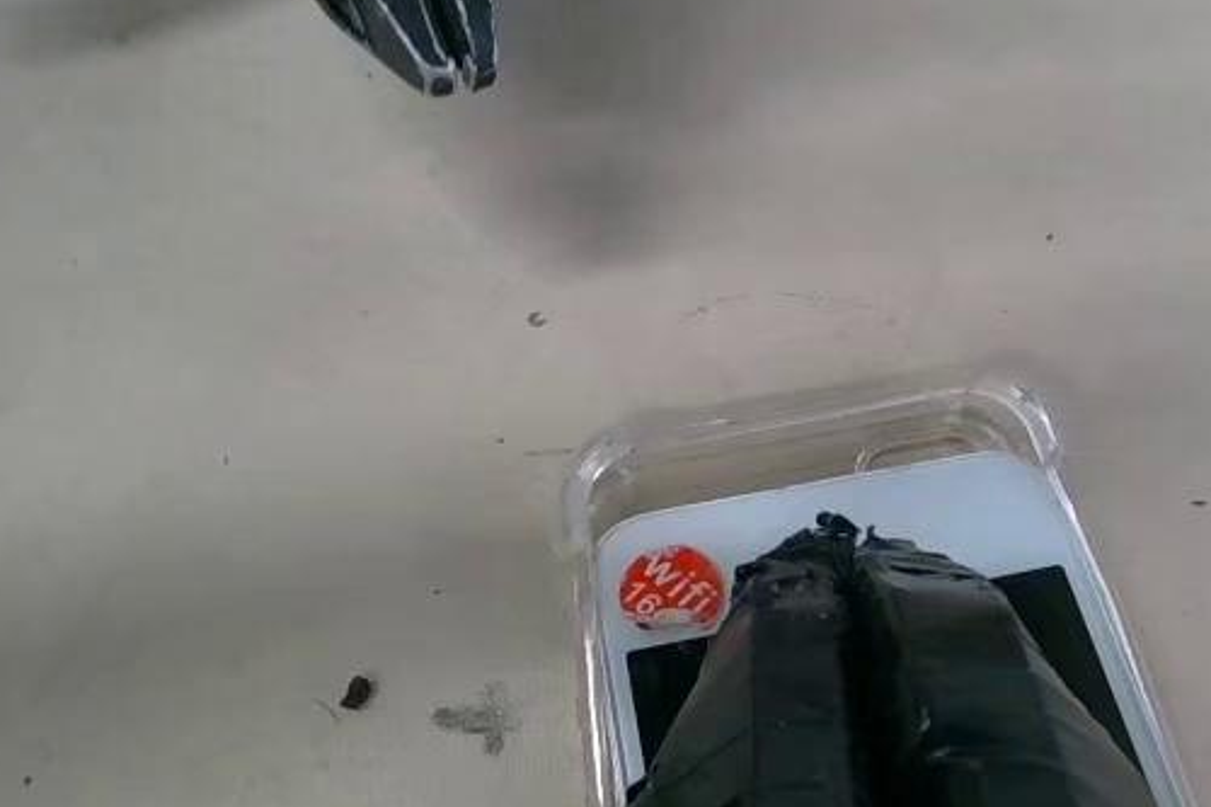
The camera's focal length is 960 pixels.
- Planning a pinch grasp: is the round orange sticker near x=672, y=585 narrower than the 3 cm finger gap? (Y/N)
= Y.
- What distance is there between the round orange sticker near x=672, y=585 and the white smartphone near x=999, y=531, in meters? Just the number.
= 0.04
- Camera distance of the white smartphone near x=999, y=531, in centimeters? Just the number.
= 11
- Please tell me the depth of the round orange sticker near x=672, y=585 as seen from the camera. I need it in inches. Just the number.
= 4
